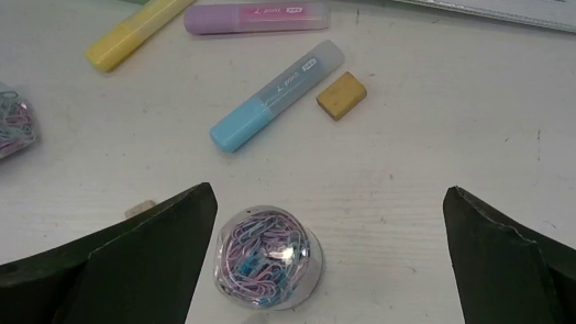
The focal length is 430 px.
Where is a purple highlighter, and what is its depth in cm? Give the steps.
Location: (218, 19)
Opposite edges: (184, 20), (328, 14)
Apparent span = √((328 − 184)² + (20 − 14)²) = 144 px
Actual span ≈ 11.7 cm
Depth = focal length × actual span / apparent span = 430 × 11.7 / 144 = 34.9 cm
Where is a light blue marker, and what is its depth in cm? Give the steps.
Location: (300, 77)
Opposite edges: (216, 144), (338, 47)
Apparent span = √((338 − 216)² + (144 − 47)²) = 156 px
Actual span ≈ 11.8 cm
Depth = focal length × actual span / apparent span = 430 × 11.8 / 156 = 32.5 cm
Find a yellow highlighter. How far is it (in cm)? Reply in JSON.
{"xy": [120, 43], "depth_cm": 34.6}
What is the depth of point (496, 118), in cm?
31.8
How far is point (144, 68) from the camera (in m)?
0.355
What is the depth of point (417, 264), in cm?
29.0
